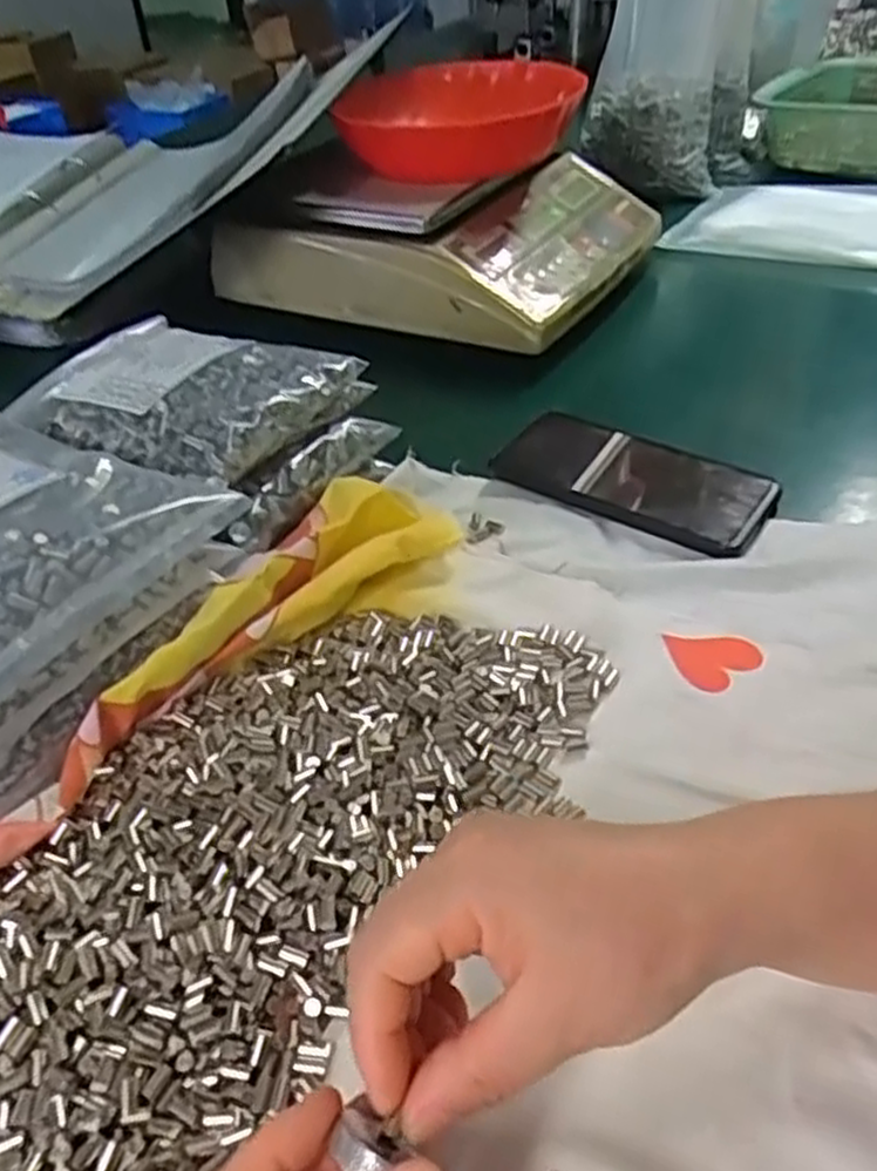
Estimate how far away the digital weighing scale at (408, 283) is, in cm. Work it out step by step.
Endpoints: (211, 267), (659, 239)
Real size ~ 40.3 cm
Size in pixels = sqrt((659 - 211)**2 + (267 - 239)**2) = 449 px
Focal length ~ 890 px
Depth = focal length * real size / size in pixels = 890 * 40.3 / 449 = 79.9 cm
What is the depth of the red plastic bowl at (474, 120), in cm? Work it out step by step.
Endpoints: (330, 112), (586, 91)
Real size ~ 21.6 cm
Size in pixels = sqrt((586 - 330)**2 + (112 - 91)**2) = 257 px
Depth = focal length * real size / size in pixels = 890 * 21.6 / 257 = 74.8 cm
